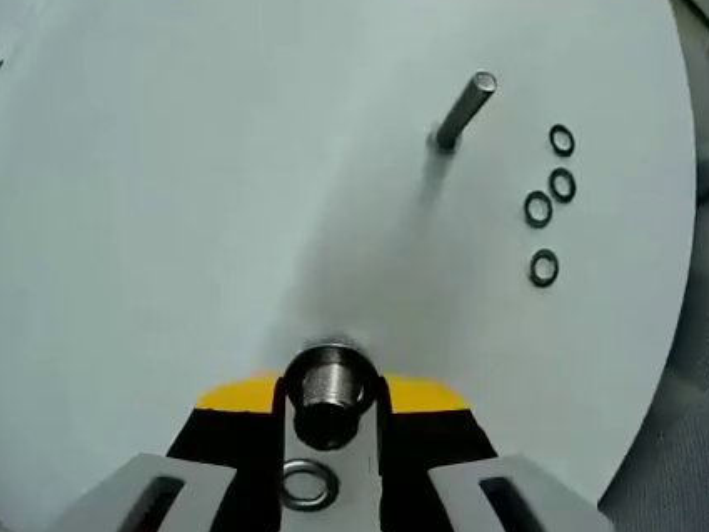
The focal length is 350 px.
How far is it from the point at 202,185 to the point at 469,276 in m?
0.137

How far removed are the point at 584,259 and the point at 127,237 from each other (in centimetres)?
24.6

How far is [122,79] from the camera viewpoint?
0.518 feet

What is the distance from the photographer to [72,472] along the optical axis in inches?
6.19

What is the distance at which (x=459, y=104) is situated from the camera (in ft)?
0.400

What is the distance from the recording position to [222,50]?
0.159m

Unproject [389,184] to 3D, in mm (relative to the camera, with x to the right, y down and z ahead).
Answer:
(17, -38, 161)

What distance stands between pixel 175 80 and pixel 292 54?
68 mm

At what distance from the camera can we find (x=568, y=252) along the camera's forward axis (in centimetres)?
16.4

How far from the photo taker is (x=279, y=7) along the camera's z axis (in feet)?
0.525

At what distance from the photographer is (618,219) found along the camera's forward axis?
0.165m

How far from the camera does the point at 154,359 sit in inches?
6.26

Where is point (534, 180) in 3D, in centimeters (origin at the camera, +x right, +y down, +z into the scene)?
(9.5, -4.1, 16.3)

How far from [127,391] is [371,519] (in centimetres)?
15.3

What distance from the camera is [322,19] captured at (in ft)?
0.527

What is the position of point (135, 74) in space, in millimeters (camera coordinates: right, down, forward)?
(-130, -112, 158)

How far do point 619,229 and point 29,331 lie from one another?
0.375 metres

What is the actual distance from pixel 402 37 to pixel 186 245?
0.159m
